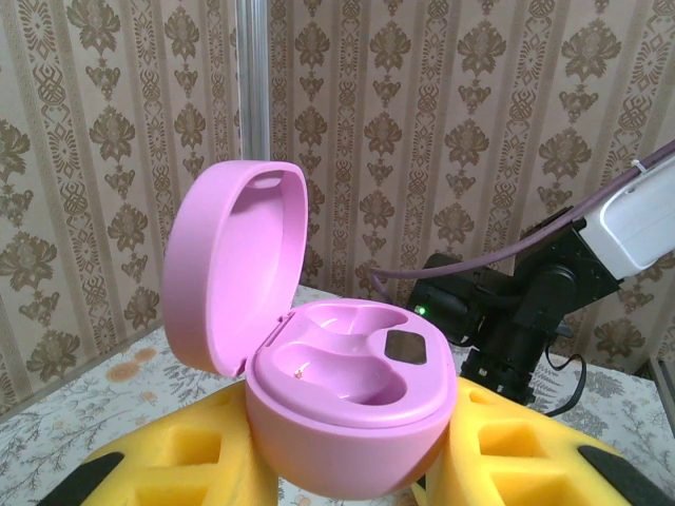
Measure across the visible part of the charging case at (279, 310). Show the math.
Actual size ~ 6.8 cm
Endpoints: (184, 200), (421, 476)
Size in the image = sqrt((421 - 184)**2 + (476 - 200)**2) = 364 px
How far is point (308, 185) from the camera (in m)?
0.80
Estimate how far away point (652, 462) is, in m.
0.45
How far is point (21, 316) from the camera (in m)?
0.50
